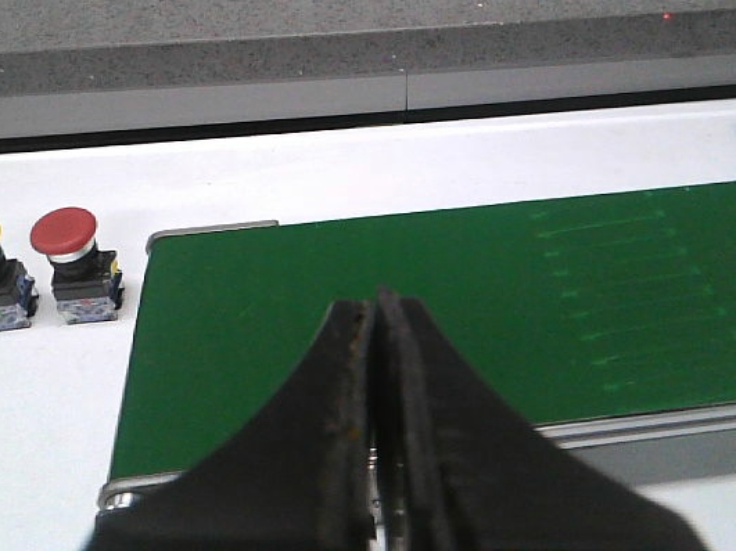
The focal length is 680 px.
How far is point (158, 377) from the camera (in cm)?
34.1
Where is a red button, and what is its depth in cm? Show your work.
Position in the image: (60, 233)
Opposite edges: (32, 231), (94, 231)
Span in the image = 94 - 32 = 62 px
Actual span ≈ 3.7 cm
Distance = focal length · actual span / span in the image = 680 · 3.7 / 62 = 40.6 cm
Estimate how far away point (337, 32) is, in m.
0.54
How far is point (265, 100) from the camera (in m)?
0.59
